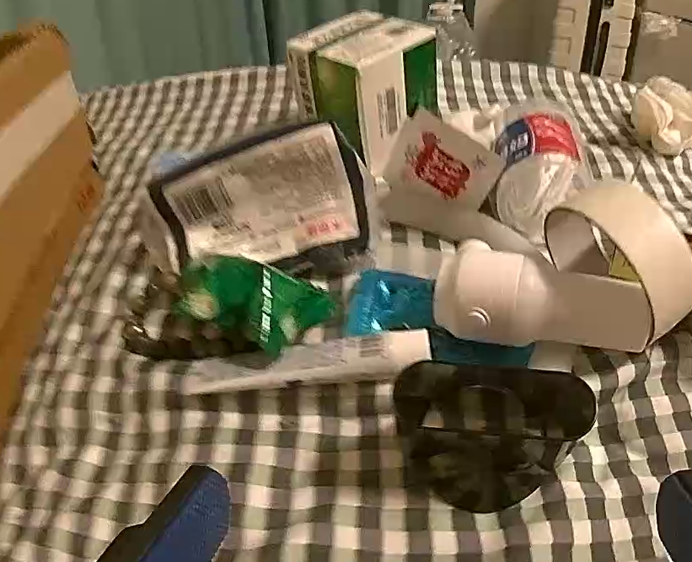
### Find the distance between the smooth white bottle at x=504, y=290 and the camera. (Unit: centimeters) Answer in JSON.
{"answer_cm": 21.2}

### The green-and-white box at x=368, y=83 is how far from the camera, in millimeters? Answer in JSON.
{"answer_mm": 308}

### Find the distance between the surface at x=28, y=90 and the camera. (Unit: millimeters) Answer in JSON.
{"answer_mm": 253}

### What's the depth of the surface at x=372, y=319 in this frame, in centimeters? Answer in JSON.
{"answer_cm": 25.6}

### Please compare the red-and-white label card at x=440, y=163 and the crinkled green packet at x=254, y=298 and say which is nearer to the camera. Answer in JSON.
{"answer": "crinkled green packet"}

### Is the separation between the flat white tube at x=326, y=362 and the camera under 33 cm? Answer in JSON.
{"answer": true}

